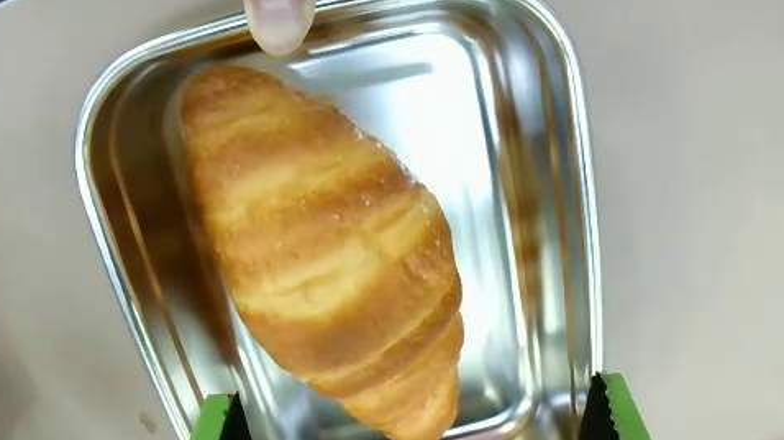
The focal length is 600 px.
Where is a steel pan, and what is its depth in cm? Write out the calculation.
Pixel: (542, 135)
Edges: (128, 324), (597, 235)
Apparent size = √((597 - 128)² + (324 - 235)²) = 477 px
Real size ≈ 12.7 cm
Depth = focal length × real size / apparent size = 600 × 12.7 / 477 = 16.0 cm
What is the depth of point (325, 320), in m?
0.164
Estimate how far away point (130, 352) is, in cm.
21.5
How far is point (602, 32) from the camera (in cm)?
18.2
